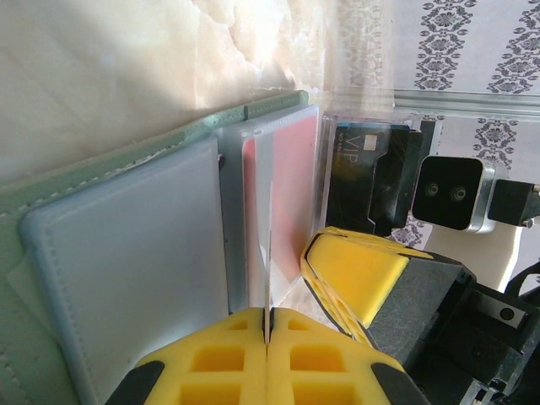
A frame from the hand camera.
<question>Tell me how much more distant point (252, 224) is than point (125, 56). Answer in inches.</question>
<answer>2in.</answer>
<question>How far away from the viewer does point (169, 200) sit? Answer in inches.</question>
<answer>3in.</answer>
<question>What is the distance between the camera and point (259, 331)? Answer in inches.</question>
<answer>3in.</answer>
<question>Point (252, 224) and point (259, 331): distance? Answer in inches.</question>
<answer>2in.</answer>
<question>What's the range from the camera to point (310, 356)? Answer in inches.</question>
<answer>3in.</answer>
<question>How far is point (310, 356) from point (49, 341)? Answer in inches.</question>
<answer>2in.</answer>
